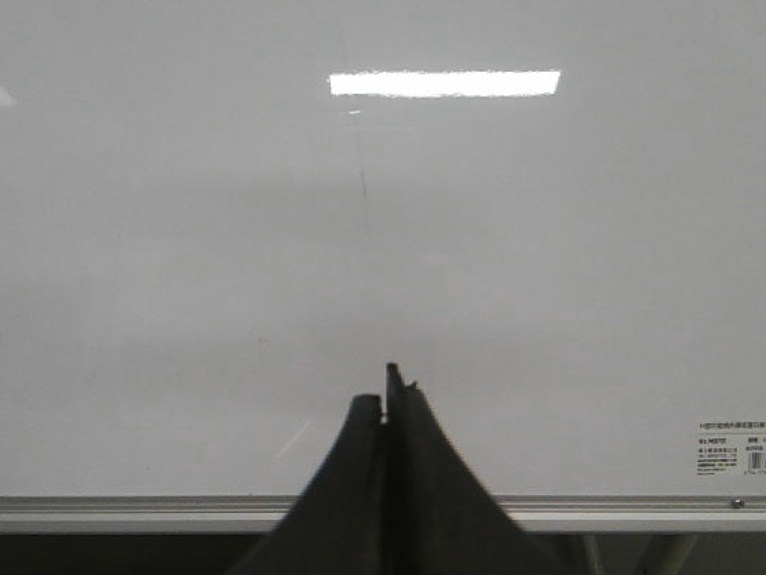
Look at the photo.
Prompt: how much do we translate the arm in the plane at right angles to the fingers to target the printed label at (x=757, y=452)
Response: 17.0 centimetres right, 12.3 centimetres down

Prompt: Give the along-axis distance from the fingertip plane to the printed label at (x=757, y=452).
Response: 16.7 centimetres

Prompt: How far are the pincers' tips from the whiteboard at (x=383, y=247)?
Response: 18.9 centimetres

